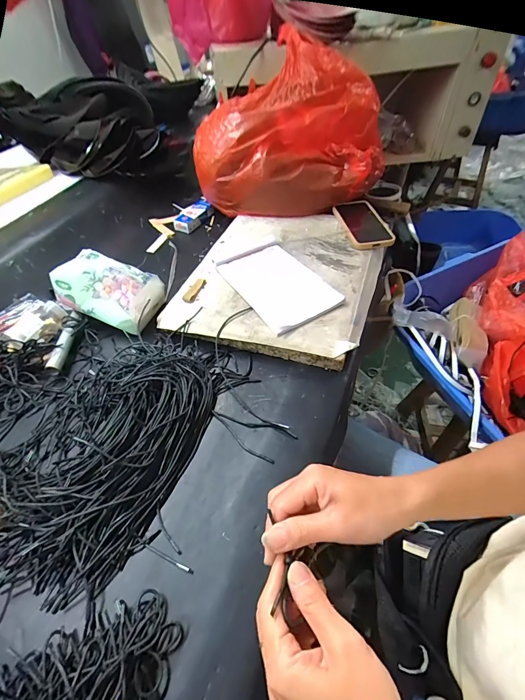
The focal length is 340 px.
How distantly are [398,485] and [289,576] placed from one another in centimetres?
11.0

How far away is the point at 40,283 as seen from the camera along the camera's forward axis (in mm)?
630

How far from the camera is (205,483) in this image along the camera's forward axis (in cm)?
39.7

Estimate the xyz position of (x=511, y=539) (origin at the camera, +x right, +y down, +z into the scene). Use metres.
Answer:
(0.240, 0.183, 0.333)

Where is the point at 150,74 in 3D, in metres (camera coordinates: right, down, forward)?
(-0.405, -0.998, 1.252)

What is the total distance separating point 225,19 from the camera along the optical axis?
2.738 ft

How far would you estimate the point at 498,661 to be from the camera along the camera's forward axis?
23.8cm

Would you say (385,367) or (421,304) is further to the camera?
(385,367)

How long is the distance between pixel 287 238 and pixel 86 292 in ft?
1.26

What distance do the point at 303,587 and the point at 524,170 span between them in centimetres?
277.8

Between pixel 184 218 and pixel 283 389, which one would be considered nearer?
pixel 283 389

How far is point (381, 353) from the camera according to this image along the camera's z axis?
1.32 metres

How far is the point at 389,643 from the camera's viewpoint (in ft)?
1.22

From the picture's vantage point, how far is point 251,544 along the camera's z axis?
0.34 m

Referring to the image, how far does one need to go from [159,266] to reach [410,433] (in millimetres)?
917

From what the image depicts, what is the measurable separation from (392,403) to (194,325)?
3.026ft

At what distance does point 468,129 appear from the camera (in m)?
0.86

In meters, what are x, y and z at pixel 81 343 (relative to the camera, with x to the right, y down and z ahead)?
(-0.290, -0.010, 0.554)

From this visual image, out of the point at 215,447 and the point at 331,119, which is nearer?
the point at 215,447

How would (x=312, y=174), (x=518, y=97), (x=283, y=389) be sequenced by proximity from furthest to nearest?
1. (x=518, y=97)
2. (x=312, y=174)
3. (x=283, y=389)

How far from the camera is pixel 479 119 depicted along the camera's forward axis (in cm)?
84.9

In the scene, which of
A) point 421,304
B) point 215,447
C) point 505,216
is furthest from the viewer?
point 505,216

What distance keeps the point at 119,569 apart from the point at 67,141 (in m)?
0.91
